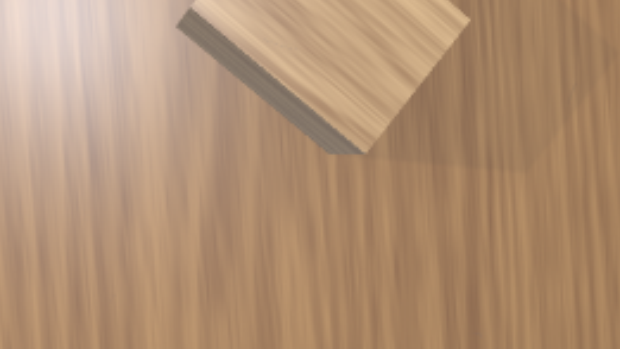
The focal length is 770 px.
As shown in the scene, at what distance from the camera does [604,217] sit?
18.2 centimetres

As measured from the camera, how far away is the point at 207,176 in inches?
6.13

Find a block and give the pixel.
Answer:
[324,20]

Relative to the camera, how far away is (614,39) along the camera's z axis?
0.18 meters

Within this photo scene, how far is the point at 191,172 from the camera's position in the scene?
15.5cm

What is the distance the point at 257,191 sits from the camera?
159 mm
